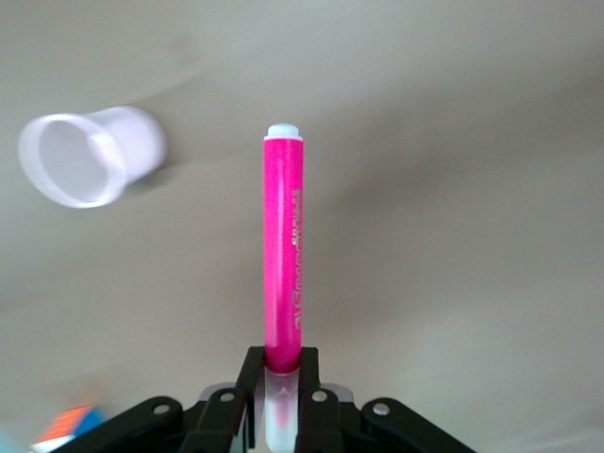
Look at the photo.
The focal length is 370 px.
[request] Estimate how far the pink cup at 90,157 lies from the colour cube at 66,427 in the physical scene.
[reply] A string stretched from the colour cube at 66,427 to the pink cup at 90,157 would measure 20.7 inches.
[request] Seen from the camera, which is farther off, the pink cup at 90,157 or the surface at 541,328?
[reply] Of the two, the pink cup at 90,157 and the surface at 541,328, the farther is the surface at 541,328.
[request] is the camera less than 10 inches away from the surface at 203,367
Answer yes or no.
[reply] No.
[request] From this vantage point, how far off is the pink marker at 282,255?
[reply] The camera sees the pink marker at 282,255 at a depth of 5.5 inches.
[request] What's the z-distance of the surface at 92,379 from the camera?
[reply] The camera is separated from the surface at 92,379 by 24.9 inches.
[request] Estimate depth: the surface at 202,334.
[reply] From where the picture was taken, the surface at 202,334 is about 21.9 inches away.
